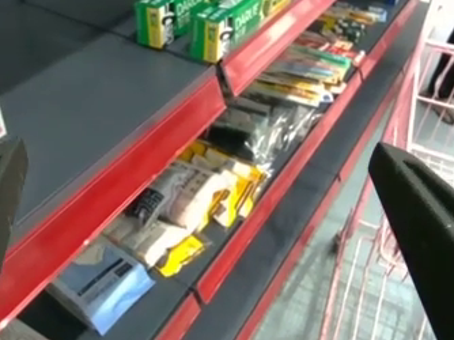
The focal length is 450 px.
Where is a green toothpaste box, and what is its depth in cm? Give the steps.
Position in the image: (227, 19)
Edges: (211, 4), (241, 41)
Span in the image = √((241 - 211)² + (41 - 4)²) = 48 px
Real span ≈ 5.0 cm
Depth = focal length × real span / span in the image = 450 × 5.0 / 48 = 46.9 cm
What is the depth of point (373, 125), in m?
1.630
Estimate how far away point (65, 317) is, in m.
0.708
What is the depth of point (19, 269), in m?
0.304
